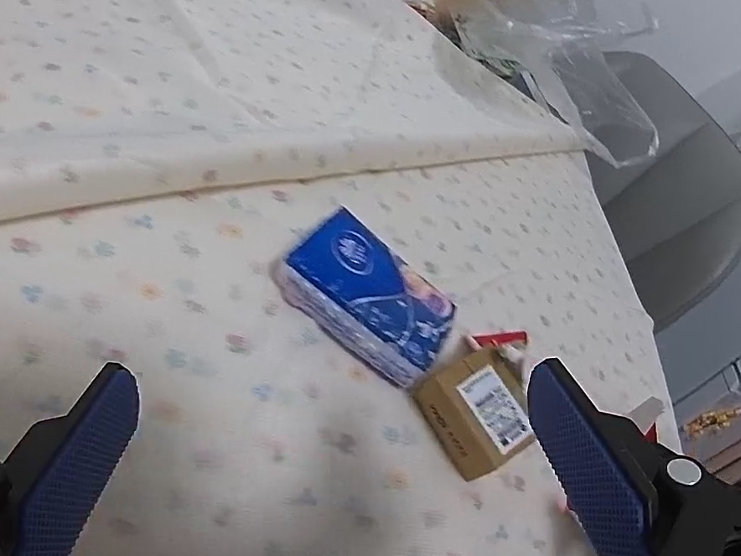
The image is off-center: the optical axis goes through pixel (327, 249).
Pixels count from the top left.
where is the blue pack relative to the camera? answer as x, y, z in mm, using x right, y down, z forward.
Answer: (15, 29, 206)
